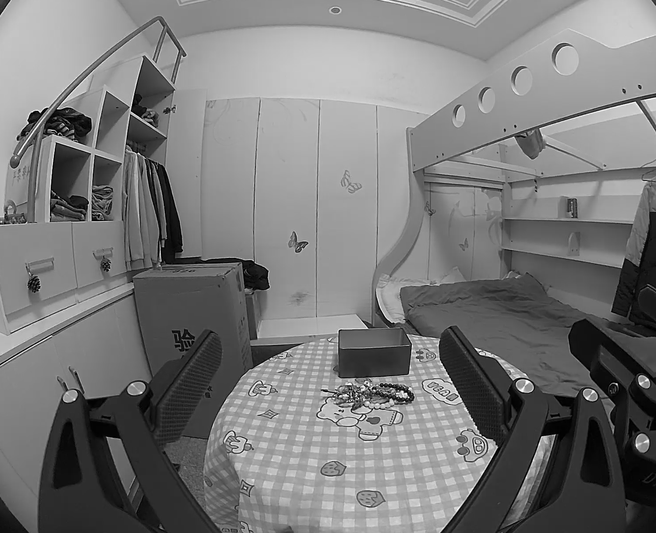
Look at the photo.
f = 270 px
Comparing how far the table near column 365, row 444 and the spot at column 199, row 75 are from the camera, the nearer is the table near column 365, row 444.
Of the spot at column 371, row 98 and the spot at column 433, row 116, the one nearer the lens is the spot at column 433, row 116.
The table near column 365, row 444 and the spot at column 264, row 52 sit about 7 ft from each other.
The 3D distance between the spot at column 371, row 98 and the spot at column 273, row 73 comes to 2 ft.
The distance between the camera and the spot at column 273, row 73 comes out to 5 ft.
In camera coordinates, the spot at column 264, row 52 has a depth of 5 ft.
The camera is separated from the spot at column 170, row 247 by 4 ft.
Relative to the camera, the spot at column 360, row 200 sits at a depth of 6 ft.
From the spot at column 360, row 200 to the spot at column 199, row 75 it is 5 ft.
